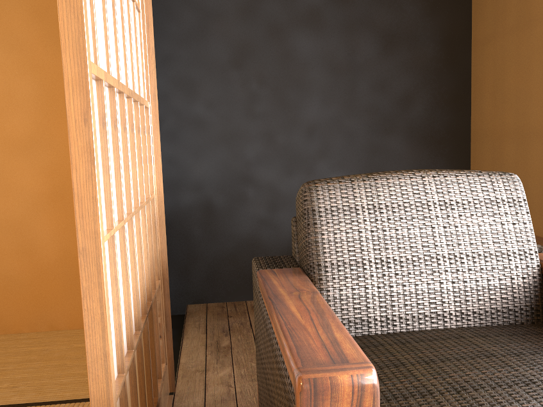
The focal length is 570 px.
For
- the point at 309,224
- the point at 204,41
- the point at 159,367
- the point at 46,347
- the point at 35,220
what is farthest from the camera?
the point at 204,41

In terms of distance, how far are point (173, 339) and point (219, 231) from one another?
651 mm

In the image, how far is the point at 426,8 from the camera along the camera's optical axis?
121 inches

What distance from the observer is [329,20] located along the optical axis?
303cm

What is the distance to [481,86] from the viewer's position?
3.03 metres

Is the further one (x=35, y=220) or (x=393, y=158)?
(x=393, y=158)

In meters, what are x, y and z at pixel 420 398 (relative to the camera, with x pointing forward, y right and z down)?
(0.98, 0.26, 0.34)

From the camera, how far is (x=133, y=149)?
148cm

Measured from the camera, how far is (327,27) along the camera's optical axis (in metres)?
3.03

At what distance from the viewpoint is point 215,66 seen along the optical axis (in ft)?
9.82

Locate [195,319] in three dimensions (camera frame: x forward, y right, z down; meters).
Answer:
(2.83, -0.38, 0.58)

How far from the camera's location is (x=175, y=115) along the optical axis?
2993 mm

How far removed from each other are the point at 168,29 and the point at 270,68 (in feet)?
1.83

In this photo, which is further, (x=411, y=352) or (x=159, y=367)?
(x=159, y=367)

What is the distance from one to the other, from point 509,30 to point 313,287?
204cm

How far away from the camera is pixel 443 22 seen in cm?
310

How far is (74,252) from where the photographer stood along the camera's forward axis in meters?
2.71

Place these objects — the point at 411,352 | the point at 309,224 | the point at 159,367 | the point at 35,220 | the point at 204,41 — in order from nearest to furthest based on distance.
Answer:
1. the point at 411,352
2. the point at 309,224
3. the point at 159,367
4. the point at 35,220
5. the point at 204,41

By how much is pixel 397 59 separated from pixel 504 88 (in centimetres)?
59

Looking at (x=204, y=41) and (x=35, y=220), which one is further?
(x=204, y=41)

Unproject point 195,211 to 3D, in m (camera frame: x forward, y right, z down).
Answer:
(3.06, -0.41, 0.05)

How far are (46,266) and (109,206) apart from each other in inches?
71.0

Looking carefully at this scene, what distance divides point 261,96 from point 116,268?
6.77 ft
